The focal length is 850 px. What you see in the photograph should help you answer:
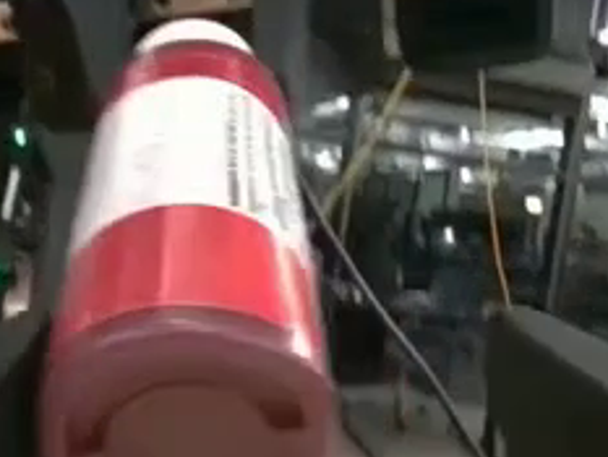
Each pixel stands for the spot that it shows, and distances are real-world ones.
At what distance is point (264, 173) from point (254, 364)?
1.36 inches

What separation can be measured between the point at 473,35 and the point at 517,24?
0.038ft

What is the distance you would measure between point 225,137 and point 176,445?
0.146ft

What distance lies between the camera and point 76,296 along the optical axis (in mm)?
93

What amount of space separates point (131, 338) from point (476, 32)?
17.4cm

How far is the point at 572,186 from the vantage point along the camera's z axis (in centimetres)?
492.0

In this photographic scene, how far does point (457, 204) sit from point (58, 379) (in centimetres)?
482.6

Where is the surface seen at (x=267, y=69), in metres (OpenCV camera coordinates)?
(-0.007, -0.031, 0.164)

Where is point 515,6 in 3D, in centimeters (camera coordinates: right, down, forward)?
(5.5, -5.8, 22.9)

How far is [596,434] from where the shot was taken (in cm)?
8.8

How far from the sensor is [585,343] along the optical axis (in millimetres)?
96

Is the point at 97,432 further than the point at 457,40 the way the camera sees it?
No

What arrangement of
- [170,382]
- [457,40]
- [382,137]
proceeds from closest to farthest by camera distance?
1. [170,382]
2. [457,40]
3. [382,137]

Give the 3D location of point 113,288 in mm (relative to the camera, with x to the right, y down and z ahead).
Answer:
(-20, 6, 89)

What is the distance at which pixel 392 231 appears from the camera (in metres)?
4.779

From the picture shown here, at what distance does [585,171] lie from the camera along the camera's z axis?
16.189ft

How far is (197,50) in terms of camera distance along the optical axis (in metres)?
0.141

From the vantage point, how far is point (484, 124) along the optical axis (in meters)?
4.850

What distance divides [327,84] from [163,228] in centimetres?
11.8

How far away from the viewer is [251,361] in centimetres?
8.6

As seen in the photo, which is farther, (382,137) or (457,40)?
(382,137)

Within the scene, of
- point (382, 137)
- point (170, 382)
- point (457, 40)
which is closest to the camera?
point (170, 382)

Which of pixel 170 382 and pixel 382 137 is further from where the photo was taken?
pixel 382 137
